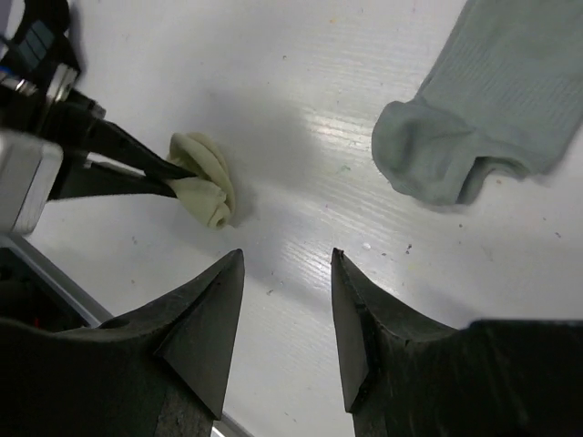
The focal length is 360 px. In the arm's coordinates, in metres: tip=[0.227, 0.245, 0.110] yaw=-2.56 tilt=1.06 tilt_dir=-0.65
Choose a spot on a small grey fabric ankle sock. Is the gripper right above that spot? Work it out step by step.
Small grey fabric ankle sock: at (496, 105)
Going straight down, the gripper lands at: (369, 256)
Error right in the picture ≈ 0.077 m
Error up in the picture ≈ 0.085 m
Picture right, in the arm's axes = (cos(yaw), sin(yaw)) = (cos(-2.56), sin(-2.56)) = (-0.836, -0.549)
Picture up, in the arm's axes = (-sin(yaw), cos(yaw)) = (0.549, -0.836)
Move = error right · picture right + error up · picture up = 0.077 · (-0.836, -0.549) + 0.085 · (0.549, -0.836) = (-0.018, -0.113) m
Target = tip + move = (0.227, 0.245) + (-0.018, -0.113) = (0.209, 0.132) m
Length of the move = √((-0.018)² + (-0.113)²) = 0.114 m
Lined up (within 0.02 m)? 0.114 ≥ 0.02, so no
